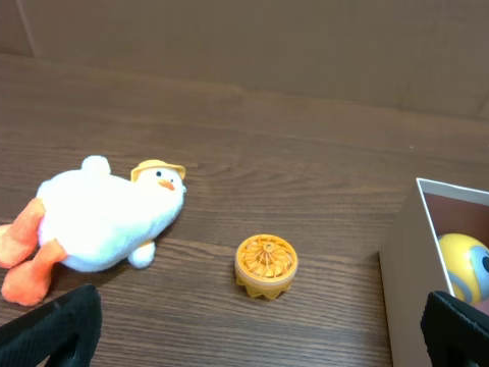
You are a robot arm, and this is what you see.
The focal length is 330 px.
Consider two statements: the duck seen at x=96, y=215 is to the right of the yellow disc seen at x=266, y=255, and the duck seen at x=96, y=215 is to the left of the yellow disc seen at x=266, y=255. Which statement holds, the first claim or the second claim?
The second claim.

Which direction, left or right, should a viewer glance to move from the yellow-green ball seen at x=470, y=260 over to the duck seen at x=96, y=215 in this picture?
Left.

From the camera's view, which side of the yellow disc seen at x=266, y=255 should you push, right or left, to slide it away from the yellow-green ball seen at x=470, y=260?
Right.

